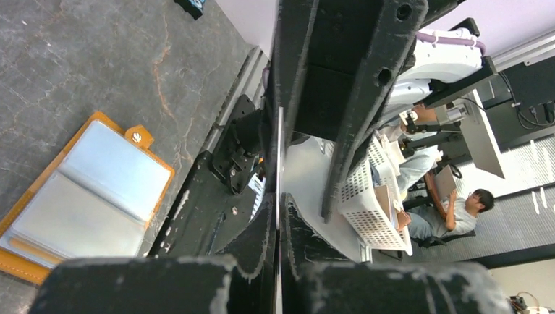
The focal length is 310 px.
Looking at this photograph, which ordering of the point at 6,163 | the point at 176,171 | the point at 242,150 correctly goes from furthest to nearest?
the point at 242,150 > the point at 176,171 > the point at 6,163

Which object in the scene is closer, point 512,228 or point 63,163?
point 63,163

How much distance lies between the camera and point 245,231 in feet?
0.318

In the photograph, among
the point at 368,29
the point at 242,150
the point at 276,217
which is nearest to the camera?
the point at 276,217

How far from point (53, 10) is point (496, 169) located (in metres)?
1.165

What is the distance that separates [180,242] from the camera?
0.349 m

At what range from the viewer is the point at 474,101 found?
1003mm

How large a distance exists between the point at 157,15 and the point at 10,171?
12.24 inches

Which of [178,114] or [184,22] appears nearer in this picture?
[178,114]

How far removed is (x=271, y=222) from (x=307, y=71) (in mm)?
105

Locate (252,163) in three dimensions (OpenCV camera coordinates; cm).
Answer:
(-4.1, 1.1, 50.9)

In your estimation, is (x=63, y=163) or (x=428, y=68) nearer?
(x=63, y=163)

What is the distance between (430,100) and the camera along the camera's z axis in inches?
19.81

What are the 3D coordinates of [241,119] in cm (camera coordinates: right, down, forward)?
(-5.6, -5.8, 49.3)

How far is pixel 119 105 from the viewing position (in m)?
0.348

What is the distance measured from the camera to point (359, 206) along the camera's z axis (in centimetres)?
72.0

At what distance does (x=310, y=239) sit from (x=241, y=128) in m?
0.405

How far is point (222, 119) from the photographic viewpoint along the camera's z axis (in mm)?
502

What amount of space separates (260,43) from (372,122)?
58.8cm

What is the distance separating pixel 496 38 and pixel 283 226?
2.746 feet

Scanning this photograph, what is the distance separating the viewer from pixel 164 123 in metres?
0.395

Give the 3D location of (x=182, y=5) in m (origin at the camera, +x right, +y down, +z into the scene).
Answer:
(-0.157, -0.251, 0.522)

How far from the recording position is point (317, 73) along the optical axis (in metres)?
0.183
